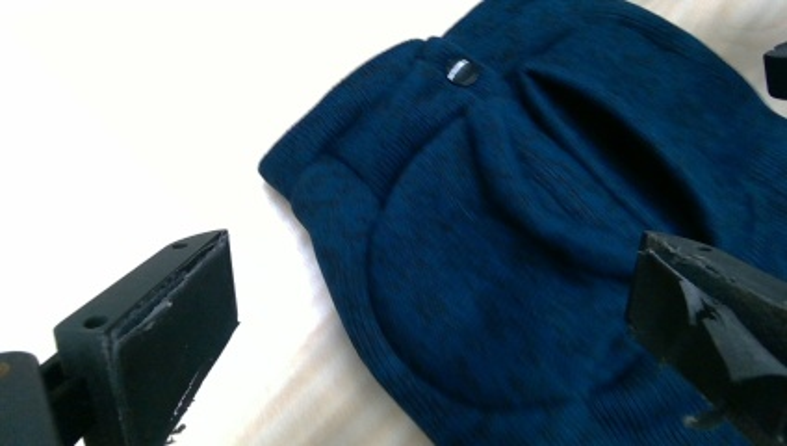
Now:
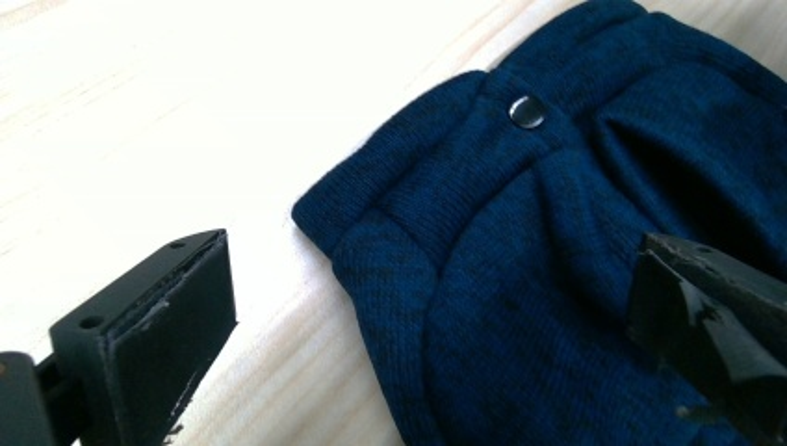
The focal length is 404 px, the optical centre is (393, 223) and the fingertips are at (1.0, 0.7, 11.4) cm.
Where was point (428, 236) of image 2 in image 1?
[370, 172]
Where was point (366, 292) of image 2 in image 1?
[318, 221]
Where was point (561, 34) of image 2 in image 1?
[494, 7]
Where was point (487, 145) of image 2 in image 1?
[424, 99]
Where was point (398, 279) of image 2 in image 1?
[344, 208]
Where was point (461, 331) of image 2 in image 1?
[399, 248]
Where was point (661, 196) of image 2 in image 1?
[580, 134]
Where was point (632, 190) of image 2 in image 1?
[553, 130]
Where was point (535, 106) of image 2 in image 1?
[471, 68]
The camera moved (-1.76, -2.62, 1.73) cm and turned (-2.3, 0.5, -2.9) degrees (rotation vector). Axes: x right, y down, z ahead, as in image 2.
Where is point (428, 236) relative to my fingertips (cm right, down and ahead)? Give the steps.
In image 1: (370, 172)
Lens distortion: small
With the camera's turn undone = (370, 172) rotated by (2.3, -0.5, 2.9) degrees = (369, 154)
Shift in y = 154 - 236 = -82 px
Pixels from centre = 154 - 223 = -69 px
Depth = (focal length * move down - pixels from centre * move ahead) / shift = (404 * (-2.62) - (-69) * 1.73) / (-82) = (-1058.48 - (-119.37)) / (-82) = -939.11 / (-82) = 11.5 cm
Right of the camera = (x - centre x) * depth / focal length = (428 - 393) * 11.5 / 404 = 1.0 cm
Down from the camera = (y - centre y) * depth / focal length = (236 - 223) * 11.5 / 404 = 0.4 cm
From the fingertips = (right, down, depth) - fingertips = (1.0, 0.4, 11.5) - (1.0, 0.7, 11.4) = (0.0, -0.3, 0.1) cm
Between the fingers? yes
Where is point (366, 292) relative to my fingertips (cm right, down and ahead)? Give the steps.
In image 1: (318, 221)
Lens distortion: small
With the camera's turn undone = (318, 221) rotated by (2.3, -0.5, 2.9) degrees = (315, 201)
Shift in y = 201 - 292 = -91 px
Pixels from centre = 201 - 223 = -22 px
Depth = (focal length * move down - pixels from centre * move ahead) / shift = (404 * (-2.62) - (-22) * 1.73) / (-91) = (-1058.48 - (-38.06)) / (-91) = -1020.42 / (-91) = 11.2 cm
Right of the camera = (x - centre x) * depth / focal length = (366 - 393) * 11.2 / 404 = -0.7 cm
Down from the camera = (y - centre y) * depth / focal length = (292 - 223) * 11.2 / 404 = 1.9 cm
From the fingertips = (right, down, depth) - fingertips = (-0.7, 1.9, 11.2) - (1.0, 0.7, 11.4) = (-1.7, 1.2, -0.2) cm
Between the fingers? maybe
